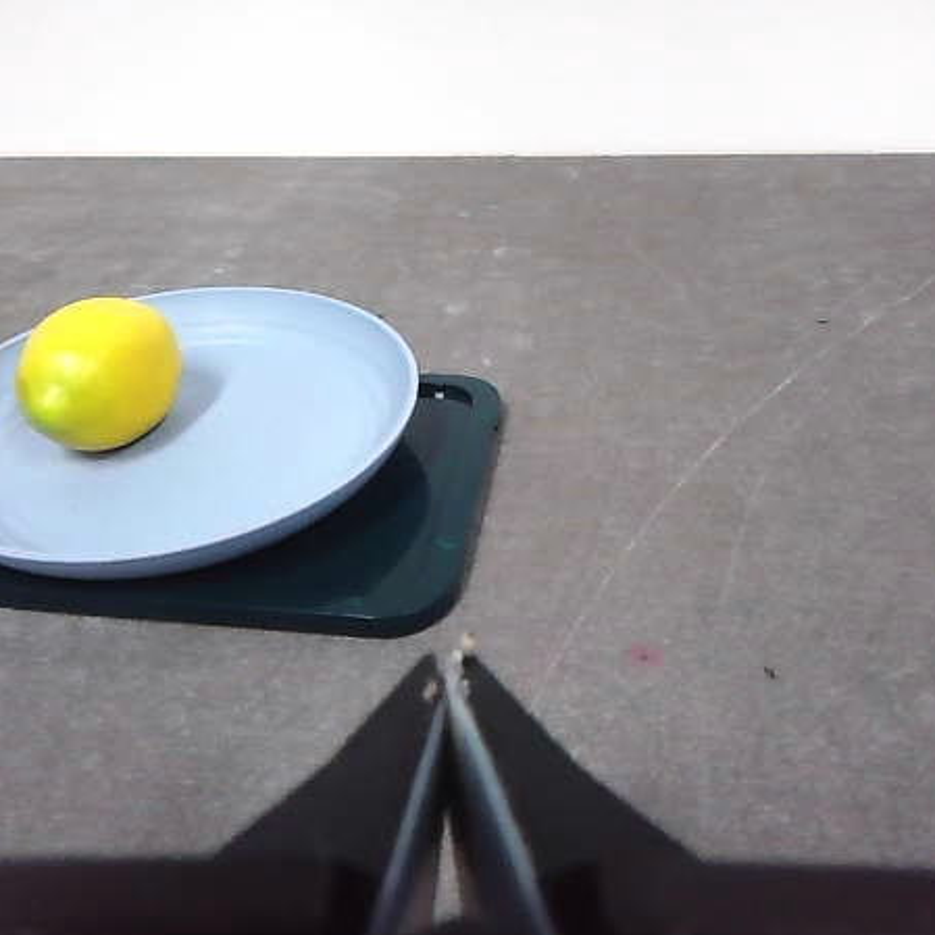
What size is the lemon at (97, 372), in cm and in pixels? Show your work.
True size ≈ 6.2 cm
Edges: (97, 298), (97, 450)
Size in the image = 450 − 298 = 152 px
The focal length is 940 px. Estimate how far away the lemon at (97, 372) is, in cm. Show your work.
Depth = focal length × true size / size in the image = 940 × 6.2 / 152 = 38.3 cm
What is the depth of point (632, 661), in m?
0.29
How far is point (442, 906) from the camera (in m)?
0.23
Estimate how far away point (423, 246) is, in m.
0.58
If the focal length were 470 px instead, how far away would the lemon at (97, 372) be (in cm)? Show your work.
Depth = focal length × true size / size in the image = 470 × 6.2 / 152 = 19.2 cm
